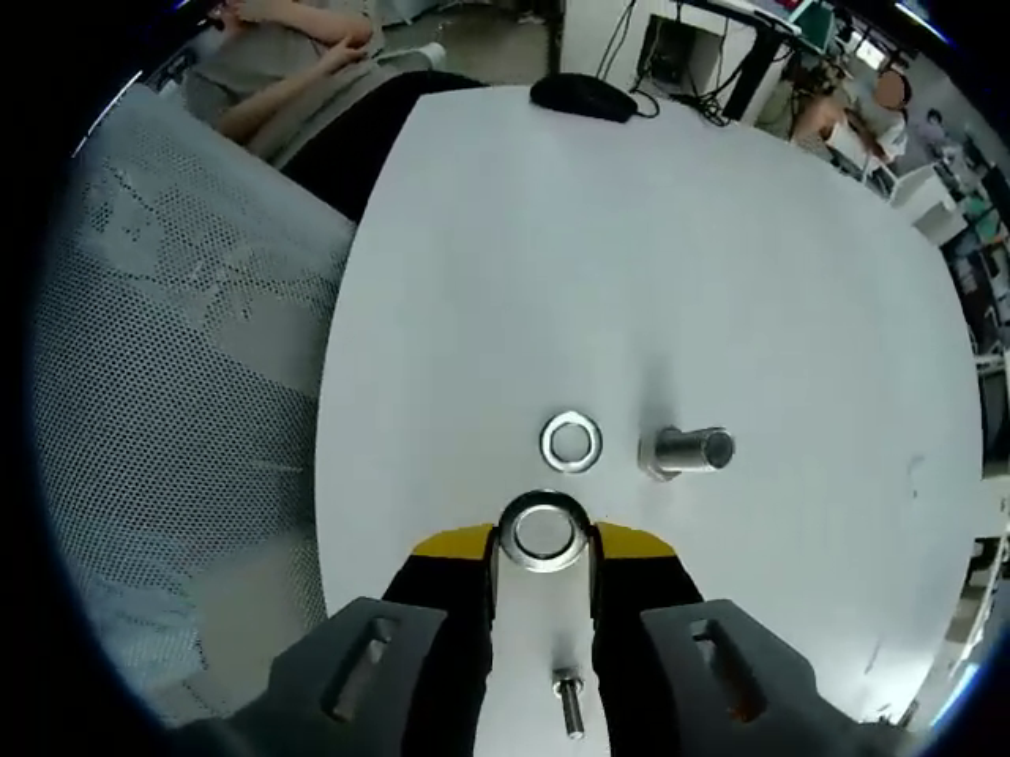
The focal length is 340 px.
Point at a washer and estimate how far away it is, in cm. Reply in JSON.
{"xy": [565, 418], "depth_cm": 19.3}
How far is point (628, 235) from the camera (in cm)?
22.5
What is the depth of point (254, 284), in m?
0.17
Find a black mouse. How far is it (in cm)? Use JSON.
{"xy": [570, 93], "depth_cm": 24.4}
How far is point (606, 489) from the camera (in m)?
0.18
